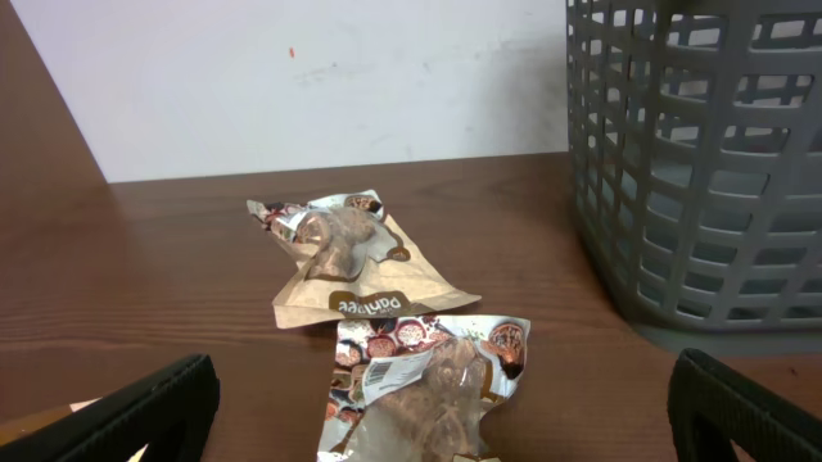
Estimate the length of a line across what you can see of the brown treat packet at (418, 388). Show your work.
Actual size ≈ 12.0 cm
Edges: (332, 388), (515, 388)
Size in pixels = 515 − 332 = 183 px
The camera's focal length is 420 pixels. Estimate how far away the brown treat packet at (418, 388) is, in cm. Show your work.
Distance from the camera = focal length × actual size / size in pixels = 420 × 12.0 / 183 = 27.5 cm
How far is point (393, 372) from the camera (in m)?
0.269
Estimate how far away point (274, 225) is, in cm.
40.7
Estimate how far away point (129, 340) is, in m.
0.355
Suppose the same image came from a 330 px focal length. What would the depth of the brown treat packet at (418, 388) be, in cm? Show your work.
Distance from the camera = focal length × actual size / size in pixels = 330 × 12.0 / 183 = 21.6 cm
